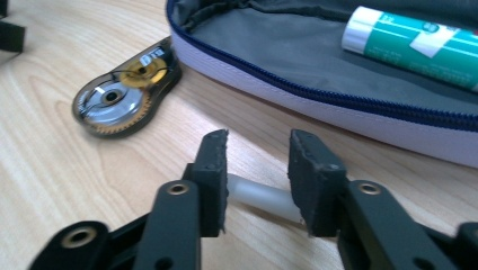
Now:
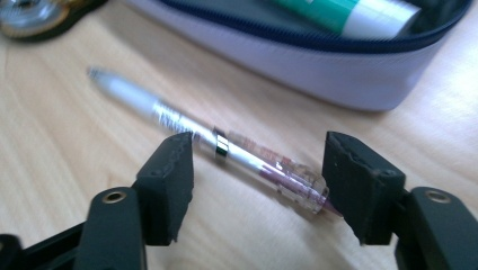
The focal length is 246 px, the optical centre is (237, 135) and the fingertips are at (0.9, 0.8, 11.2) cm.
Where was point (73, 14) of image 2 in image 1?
[157, 97]
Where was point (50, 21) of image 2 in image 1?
[138, 112]
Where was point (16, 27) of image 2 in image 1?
[106, 125]
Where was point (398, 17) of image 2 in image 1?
out of view
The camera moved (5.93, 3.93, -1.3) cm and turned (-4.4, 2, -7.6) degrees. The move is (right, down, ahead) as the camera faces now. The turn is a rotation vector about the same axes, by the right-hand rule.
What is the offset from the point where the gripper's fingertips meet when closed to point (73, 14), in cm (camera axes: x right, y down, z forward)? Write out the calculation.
Same point in image 1: (157, 97)
Lens distortion: small
Without the rotation = (157, 97) rotated by (4.4, -2, 7.6) degrees = (153, 66)
Disparity in x = 153 - 73 = 80 px
Pixels from centre = 153 - 237 = -84 px
Depth = (focal length × move right - pixels from centre × move ahead) / disparity = (246 × 5.93 - (-84) × (-1.3)) / 80 = (1458.78 - 109.2) / 80 = 1349.58 / 80 = 16.9 cm
Right of the camera ≈ -11.4 cm
Down from the camera ≈ -8.5 cm
From the fingertips = (right, down, depth) - fingertips = (-11.4, -8.5, 16.9) - (0.9, 0.8, 11.2) = (-12.3, -9.3, 5.7) cm
Between the fingers? no
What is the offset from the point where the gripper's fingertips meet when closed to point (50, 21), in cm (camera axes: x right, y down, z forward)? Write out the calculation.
Same point in image 1: (138, 112)
Lens distortion: small
Without the rotation = (138, 112) rotated by (4.4, -2, 7.6) degrees = (132, 78)
Disparity in x = 132 - 50 = 82 px
Pixels from centre = 132 - 237 = -105 px
Depth = (focal length × move right - pixels from centre × move ahead) / disparity = (246 × 5.93 - (-105) × (-1.3)) / 82 = (1458.78 - 136.5) / 82 = 1322.28 / 82 = 16.1 cm
Right of the camera ≈ -12.4 cm
Down from the camera ≈ -7.6 cm
From the fingertips = (right, down, depth) - fingertips = (-12.4, -7.6, 16.1) - (0.9, 0.8, 11.2) = (-13.3, -8.4, 4.9) cm
Between the fingers? no
